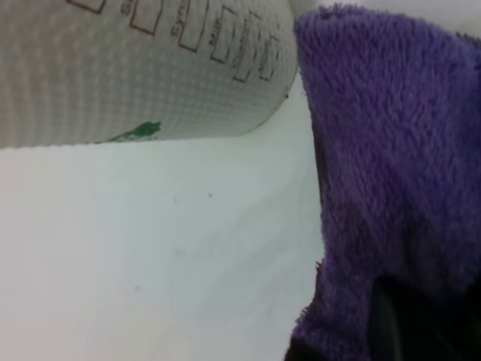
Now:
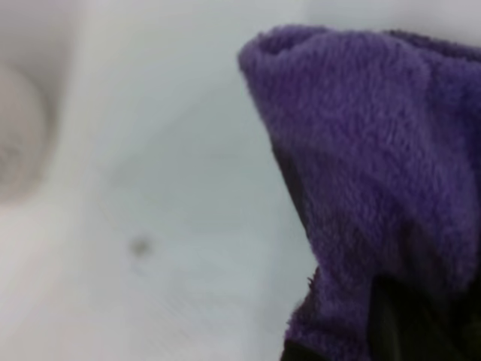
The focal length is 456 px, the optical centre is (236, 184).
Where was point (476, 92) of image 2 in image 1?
out of view
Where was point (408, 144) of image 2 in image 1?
moved
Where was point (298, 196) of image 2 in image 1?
moved
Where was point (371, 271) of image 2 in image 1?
moved
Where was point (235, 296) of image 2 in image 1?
out of view
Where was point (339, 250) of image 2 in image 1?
moved
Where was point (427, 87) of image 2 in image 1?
moved
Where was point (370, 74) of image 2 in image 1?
moved
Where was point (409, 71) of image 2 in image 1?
moved
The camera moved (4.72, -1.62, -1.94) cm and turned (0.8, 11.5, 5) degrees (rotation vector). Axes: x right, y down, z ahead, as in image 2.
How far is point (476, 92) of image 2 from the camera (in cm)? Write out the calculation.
Same point in image 1: out of view, so can't triangulate
Depth by eye ≈ 10.7 cm
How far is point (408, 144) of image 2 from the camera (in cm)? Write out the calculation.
Same point in image 1: it moved, so can't triangulate
Depth by eye ≈ 10.8 cm
